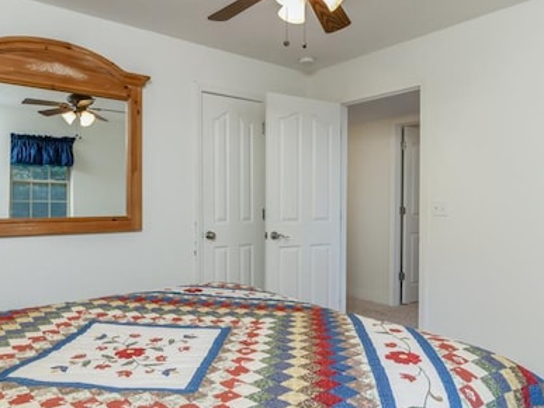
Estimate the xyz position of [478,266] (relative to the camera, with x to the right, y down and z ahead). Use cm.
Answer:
(132, 40, 292)

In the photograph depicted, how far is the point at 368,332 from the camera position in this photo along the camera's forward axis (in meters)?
1.53

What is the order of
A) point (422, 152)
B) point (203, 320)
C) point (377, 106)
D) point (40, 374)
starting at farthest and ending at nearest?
point (377, 106)
point (422, 152)
point (203, 320)
point (40, 374)

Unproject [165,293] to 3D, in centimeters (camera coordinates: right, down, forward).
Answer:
(-52, 43, 208)

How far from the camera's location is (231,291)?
213 cm

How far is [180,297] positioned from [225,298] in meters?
0.21

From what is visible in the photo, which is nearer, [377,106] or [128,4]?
[128,4]

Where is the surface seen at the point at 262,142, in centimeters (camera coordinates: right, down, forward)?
(-9, -52, 372)

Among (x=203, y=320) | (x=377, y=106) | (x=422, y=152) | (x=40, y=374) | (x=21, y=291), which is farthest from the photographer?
(x=377, y=106)

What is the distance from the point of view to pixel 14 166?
2.44 metres

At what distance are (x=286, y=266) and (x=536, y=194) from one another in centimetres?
172

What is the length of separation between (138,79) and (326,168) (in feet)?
5.52

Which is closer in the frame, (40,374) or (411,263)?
(40,374)

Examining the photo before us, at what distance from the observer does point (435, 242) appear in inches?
124

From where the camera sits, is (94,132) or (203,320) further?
(94,132)

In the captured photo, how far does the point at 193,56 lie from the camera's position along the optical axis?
325 centimetres

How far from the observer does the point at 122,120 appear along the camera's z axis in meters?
2.87

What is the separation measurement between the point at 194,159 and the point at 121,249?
852 millimetres

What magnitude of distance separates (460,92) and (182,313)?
7.74 feet

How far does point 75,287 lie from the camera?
2690mm

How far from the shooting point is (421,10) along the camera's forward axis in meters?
2.76

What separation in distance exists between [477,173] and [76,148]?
257 centimetres

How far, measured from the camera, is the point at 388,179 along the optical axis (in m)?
4.93
